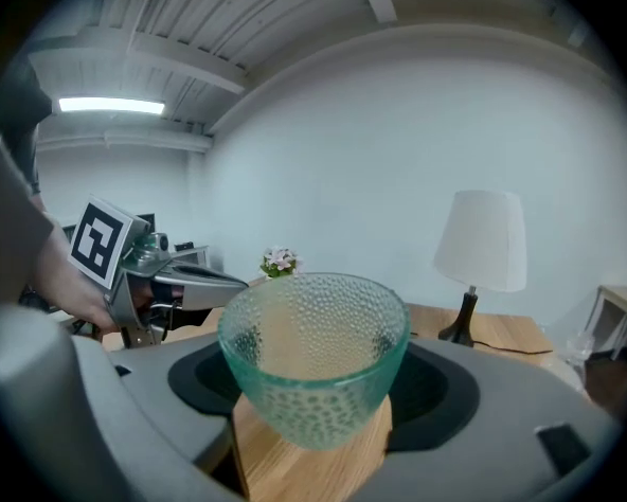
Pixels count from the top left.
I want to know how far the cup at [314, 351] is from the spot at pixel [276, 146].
around 1670 millimetres
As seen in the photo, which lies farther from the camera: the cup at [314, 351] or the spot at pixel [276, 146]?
the spot at pixel [276, 146]
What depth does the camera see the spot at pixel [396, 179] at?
around 892 millimetres
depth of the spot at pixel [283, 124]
around 1255 millimetres
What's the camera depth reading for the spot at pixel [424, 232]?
around 865 millimetres
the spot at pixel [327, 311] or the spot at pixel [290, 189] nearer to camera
the spot at pixel [327, 311]
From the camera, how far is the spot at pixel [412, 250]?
around 925 millimetres
